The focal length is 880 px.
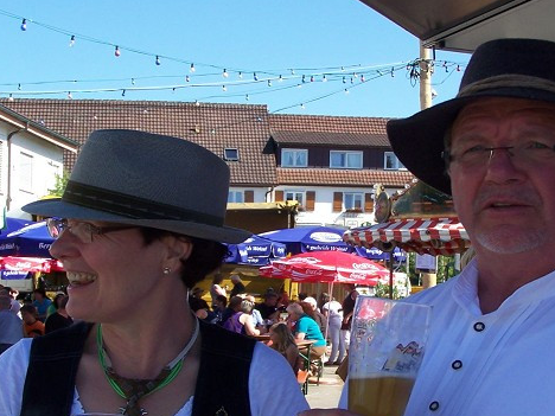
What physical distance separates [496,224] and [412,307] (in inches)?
13.5

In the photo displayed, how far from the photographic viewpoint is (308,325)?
1596cm

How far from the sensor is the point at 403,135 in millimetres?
2178

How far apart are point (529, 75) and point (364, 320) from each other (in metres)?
0.62

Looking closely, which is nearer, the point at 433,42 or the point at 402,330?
the point at 402,330

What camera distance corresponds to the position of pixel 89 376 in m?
2.11

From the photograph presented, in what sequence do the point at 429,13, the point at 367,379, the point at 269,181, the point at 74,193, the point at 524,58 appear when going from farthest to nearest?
the point at 269,181
the point at 429,13
the point at 74,193
the point at 524,58
the point at 367,379

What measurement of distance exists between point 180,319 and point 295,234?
54.7 ft

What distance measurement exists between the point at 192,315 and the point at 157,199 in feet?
1.08

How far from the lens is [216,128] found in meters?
53.4

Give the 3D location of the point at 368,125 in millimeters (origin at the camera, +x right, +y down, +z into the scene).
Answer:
(5804, -5287, 56439)

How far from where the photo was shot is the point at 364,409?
1506 millimetres

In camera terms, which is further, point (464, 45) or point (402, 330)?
point (464, 45)

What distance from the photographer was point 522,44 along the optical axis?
1.84m

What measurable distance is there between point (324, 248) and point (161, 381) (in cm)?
1723

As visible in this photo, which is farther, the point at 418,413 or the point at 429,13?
the point at 429,13

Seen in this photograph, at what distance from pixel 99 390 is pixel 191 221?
1.50ft

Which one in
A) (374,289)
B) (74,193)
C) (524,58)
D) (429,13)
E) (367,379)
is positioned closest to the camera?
(367,379)

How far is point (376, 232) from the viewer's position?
12.3 metres

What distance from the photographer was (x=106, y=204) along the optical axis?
82.8 inches

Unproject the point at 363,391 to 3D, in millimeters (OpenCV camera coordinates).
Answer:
(149, 320, 1516)

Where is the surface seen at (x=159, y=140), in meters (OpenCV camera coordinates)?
(-0.29, -0.16, 2.21)

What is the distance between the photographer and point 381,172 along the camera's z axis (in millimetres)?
52959
